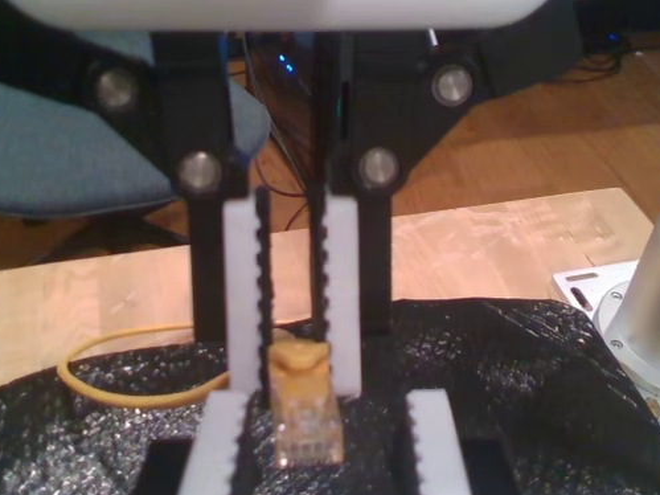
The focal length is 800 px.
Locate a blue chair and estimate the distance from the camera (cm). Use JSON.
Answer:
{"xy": [49, 130], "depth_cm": 116.3}

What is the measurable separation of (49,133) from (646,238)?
2.718ft

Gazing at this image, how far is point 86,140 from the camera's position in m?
1.15

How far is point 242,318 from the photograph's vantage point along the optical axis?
0.15 m

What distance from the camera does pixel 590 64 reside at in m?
2.34

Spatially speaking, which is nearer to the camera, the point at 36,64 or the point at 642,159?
the point at 36,64

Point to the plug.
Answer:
(306, 420)

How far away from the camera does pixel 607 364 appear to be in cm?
51.6

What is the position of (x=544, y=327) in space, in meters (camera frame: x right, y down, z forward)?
(0.142, 0.053, 0.534)

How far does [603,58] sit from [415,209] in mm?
949

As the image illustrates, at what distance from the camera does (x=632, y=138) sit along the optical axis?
6.814 ft

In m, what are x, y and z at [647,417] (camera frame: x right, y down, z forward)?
(0.191, 0.102, 0.488)

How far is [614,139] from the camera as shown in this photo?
2068mm

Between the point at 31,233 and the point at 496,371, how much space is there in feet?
4.60

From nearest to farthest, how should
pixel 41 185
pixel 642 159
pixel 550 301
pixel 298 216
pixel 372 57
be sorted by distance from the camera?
pixel 372 57
pixel 550 301
pixel 41 185
pixel 298 216
pixel 642 159

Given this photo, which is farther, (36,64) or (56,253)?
(56,253)

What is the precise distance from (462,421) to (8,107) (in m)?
0.95

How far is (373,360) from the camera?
1.648ft

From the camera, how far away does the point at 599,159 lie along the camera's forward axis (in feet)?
6.57
